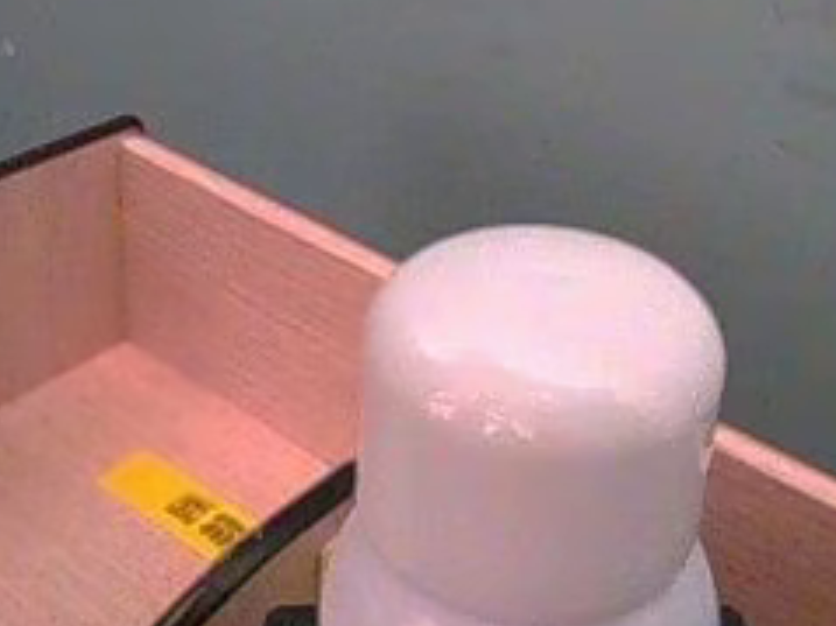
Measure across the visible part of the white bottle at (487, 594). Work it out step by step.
Real span ~ 3.9 cm
Edge pixels: (323, 591), (715, 600)
Span in pixels = sqrt((715 - 323)**2 + (600 - 591)**2) = 392 px
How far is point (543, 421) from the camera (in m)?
0.115
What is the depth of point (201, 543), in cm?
27.2
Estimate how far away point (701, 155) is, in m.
0.311
